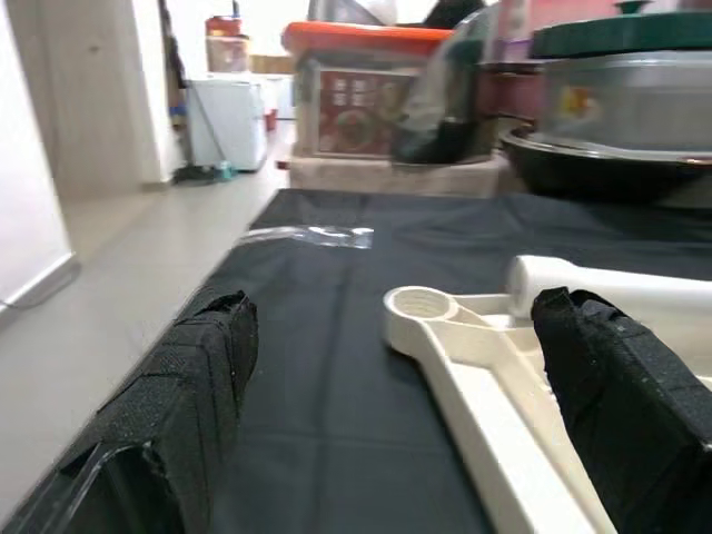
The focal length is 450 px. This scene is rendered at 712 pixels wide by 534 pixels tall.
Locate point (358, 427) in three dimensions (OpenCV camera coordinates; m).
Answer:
(0.001, 0.097, 0.267)

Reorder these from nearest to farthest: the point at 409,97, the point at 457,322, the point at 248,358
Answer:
the point at 248,358
the point at 457,322
the point at 409,97

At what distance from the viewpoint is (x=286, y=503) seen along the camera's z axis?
0.219m

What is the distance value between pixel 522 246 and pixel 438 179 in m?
0.522

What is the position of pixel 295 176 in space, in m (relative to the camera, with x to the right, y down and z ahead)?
(-0.141, -0.199, 1.013)

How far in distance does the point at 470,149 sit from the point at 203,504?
111.4 cm

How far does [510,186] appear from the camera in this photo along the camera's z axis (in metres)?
1.035

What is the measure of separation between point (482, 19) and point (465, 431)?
38.83 inches

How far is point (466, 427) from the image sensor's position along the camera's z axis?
0.245 meters

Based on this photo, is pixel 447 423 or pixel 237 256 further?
pixel 237 256

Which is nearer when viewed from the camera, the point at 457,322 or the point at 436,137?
the point at 457,322

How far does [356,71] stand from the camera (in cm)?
97.2

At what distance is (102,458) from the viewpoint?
0.183 feet

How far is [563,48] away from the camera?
76.2 cm

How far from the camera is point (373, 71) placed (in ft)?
3.192

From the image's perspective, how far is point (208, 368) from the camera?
7.6 centimetres

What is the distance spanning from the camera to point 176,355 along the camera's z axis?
0.075 metres

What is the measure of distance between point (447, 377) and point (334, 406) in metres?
0.073

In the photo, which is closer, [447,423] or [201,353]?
[201,353]

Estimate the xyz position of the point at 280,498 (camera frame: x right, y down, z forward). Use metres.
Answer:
(-0.038, 0.116, 0.221)

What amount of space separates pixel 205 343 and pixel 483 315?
293 millimetres

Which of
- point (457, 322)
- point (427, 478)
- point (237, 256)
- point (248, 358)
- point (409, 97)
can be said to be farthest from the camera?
point (409, 97)

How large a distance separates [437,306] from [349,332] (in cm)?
7.3
